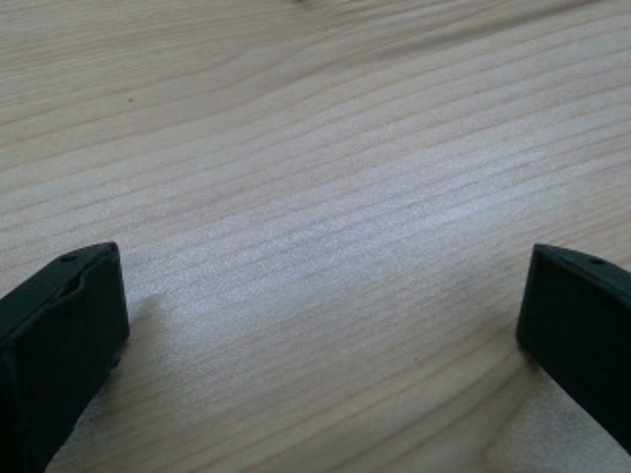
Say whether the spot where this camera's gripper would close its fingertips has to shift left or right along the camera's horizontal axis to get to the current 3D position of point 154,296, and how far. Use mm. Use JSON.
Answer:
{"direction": "left", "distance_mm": 38}

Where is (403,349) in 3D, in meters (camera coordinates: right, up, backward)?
(0.020, -0.026, -0.100)

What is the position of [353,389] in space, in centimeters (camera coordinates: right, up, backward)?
(0.8, -3.4, -9.5)

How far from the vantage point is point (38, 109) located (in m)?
0.122

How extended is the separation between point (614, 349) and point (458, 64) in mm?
102

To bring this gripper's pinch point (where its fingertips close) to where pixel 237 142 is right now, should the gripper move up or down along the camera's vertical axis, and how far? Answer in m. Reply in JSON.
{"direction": "up", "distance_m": 0.035}

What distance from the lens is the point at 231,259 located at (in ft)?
0.349

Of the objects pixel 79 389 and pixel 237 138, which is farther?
pixel 237 138

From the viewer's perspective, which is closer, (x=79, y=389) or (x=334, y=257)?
(x=79, y=389)

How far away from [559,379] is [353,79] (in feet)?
0.324

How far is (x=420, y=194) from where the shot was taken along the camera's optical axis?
11.9cm

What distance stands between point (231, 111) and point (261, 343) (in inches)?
2.76

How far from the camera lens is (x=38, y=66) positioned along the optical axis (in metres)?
0.130

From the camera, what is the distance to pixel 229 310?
0.101m

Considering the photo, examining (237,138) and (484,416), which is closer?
(484,416)

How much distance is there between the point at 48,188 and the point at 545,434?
13.5 centimetres

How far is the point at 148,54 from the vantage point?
13.6 centimetres

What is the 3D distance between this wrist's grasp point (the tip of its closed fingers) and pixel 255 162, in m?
0.033

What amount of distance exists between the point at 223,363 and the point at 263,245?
31 millimetres

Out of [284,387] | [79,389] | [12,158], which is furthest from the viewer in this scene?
[12,158]

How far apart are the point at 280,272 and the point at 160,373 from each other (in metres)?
0.036

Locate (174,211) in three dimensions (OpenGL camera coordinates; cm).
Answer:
(-3.7, 0.7, -11.1)

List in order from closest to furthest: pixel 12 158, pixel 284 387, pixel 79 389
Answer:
pixel 79 389, pixel 284 387, pixel 12 158

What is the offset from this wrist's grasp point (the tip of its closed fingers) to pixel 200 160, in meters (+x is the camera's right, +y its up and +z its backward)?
(-0.032, 0.029, -0.005)

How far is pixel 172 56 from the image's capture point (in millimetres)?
136

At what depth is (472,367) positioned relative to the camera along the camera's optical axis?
0.100 meters

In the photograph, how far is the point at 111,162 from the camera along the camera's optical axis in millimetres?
116
